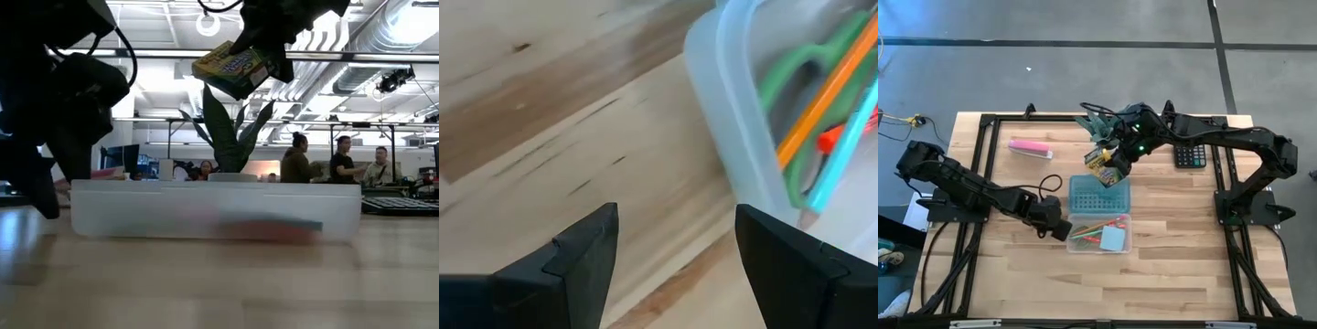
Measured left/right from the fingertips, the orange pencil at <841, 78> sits 7.7 centimeters to the right.
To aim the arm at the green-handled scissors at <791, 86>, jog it 5.4 centimeters to the right and 4.3 centimeters up.
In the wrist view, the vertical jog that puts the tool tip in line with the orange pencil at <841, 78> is 4.8 centimeters up.
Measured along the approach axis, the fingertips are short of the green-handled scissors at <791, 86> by 4.9 centimeters.
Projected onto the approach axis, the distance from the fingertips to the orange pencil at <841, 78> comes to 4.8 centimeters.
